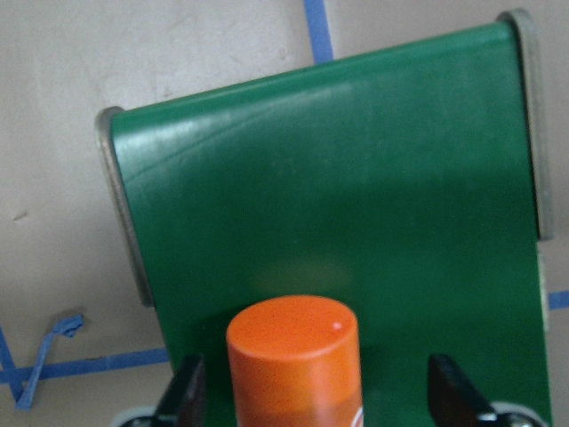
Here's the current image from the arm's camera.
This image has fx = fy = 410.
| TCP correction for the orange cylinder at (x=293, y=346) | left 0.4 in; up 0.7 in |
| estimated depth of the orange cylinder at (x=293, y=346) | 5.3 in |
